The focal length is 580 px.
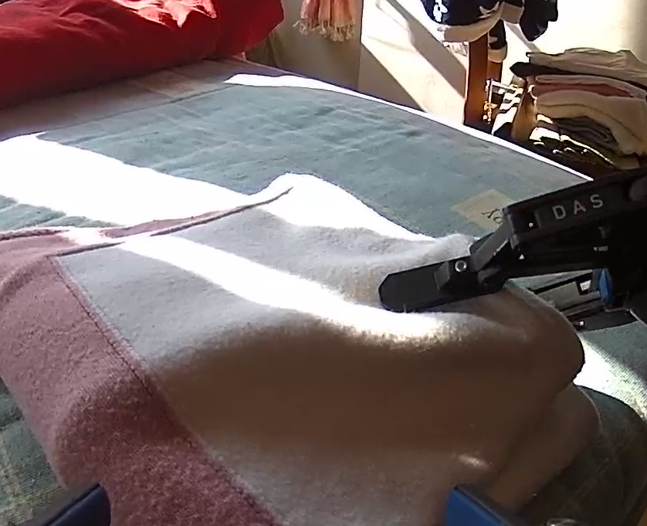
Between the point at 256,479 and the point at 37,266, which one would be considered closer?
the point at 256,479

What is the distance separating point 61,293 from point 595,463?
0.274 m

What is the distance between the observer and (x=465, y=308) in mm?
247

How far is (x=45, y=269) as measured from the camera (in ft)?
0.843

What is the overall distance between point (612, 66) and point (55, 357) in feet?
3.940

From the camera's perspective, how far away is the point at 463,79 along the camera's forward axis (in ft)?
5.673

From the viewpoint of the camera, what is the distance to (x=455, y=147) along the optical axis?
61.9cm

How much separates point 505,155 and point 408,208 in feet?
0.774

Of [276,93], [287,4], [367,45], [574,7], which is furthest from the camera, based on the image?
[287,4]

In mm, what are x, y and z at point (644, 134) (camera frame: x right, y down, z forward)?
(621, -270, 980)

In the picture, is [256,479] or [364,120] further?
[364,120]

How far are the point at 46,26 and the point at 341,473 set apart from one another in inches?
31.96

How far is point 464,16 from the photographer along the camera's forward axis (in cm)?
101.5

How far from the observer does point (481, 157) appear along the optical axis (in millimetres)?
600

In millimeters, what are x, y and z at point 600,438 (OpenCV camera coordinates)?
(149, 87, 272)

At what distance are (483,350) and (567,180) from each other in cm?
44.3

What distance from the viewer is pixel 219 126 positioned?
0.628 m

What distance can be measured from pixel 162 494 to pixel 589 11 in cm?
160.6

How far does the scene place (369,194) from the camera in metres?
0.483

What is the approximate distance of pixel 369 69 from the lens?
2.004 metres

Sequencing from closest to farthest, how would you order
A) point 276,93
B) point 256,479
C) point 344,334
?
point 256,479
point 344,334
point 276,93

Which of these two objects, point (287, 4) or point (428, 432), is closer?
point (428, 432)

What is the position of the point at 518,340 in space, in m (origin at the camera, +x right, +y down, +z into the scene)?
(0.083, 0.031, 0.234)
